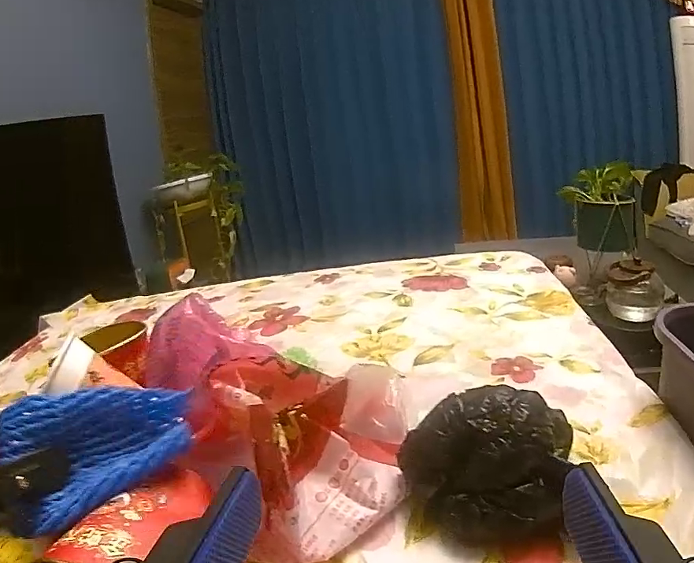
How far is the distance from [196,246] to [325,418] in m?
2.336

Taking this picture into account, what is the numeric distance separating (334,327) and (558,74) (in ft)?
10.425

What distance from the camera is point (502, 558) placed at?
0.186 m

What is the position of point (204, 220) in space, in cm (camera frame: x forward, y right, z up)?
(241.9, -73.0, 32.6)

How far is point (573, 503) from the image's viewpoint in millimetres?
95

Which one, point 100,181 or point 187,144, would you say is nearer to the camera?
point 100,181

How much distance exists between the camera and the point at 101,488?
16.6cm

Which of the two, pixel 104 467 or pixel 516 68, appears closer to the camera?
pixel 104 467

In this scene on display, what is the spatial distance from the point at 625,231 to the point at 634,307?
0.417 meters

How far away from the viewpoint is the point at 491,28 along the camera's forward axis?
291.5cm

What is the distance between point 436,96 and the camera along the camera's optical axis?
3.129 meters

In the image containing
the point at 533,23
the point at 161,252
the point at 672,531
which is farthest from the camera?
the point at 533,23

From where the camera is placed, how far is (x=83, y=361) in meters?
0.228

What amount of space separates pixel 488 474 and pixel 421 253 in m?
3.276

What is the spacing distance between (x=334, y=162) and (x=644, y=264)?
104.39 inches

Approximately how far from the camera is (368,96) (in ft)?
10.500

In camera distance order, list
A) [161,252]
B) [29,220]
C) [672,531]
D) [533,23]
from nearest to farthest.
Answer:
[672,531] < [29,220] < [161,252] < [533,23]

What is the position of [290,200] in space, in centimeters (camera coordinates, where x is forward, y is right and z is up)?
(348.0, -41.3, 58.8)

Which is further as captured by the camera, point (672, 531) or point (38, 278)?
point (38, 278)

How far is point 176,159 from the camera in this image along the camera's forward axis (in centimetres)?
245.9

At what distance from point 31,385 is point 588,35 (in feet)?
11.696

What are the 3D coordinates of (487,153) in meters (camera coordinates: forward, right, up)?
(3.163, 0.928, 0.892)

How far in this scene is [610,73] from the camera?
9.269ft
